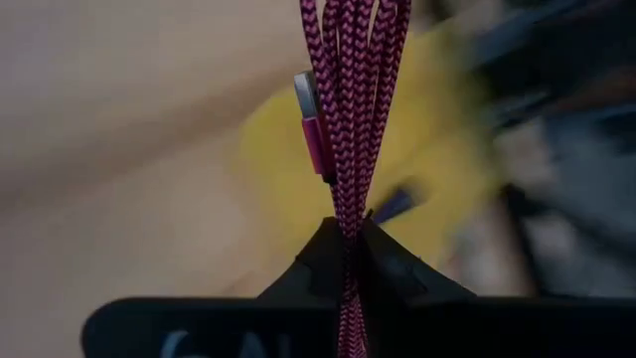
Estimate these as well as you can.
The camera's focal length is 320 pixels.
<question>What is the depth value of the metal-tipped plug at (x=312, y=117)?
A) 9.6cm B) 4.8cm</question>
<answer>A) 9.6cm</answer>
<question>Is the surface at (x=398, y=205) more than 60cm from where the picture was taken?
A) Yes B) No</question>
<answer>B) No</answer>
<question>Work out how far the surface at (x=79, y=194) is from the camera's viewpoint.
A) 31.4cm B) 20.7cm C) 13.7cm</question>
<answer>B) 20.7cm</answer>
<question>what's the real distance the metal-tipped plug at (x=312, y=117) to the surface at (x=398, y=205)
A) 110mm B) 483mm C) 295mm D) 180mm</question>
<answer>C) 295mm</answer>
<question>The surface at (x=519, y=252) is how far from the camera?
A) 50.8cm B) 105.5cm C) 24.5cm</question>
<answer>A) 50.8cm</answer>
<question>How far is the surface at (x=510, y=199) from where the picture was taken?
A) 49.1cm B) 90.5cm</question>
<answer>A) 49.1cm</answer>
